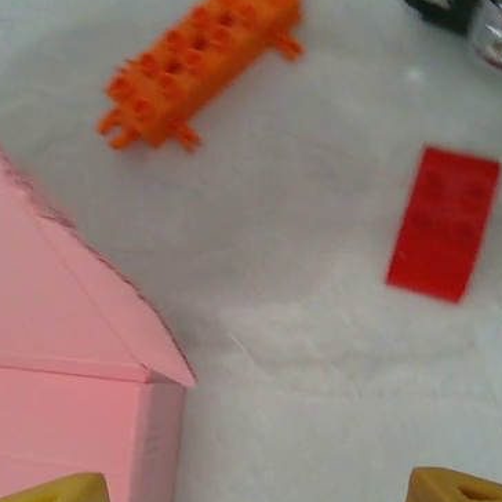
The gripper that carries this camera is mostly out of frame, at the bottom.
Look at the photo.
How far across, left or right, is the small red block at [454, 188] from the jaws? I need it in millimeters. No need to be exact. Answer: right: 79 mm
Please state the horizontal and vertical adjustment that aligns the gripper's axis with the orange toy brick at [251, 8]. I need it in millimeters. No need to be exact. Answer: left: 1 mm and up: 82 mm
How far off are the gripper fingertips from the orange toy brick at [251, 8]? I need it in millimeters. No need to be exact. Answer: about 222 mm
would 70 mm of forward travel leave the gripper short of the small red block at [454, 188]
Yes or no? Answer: yes
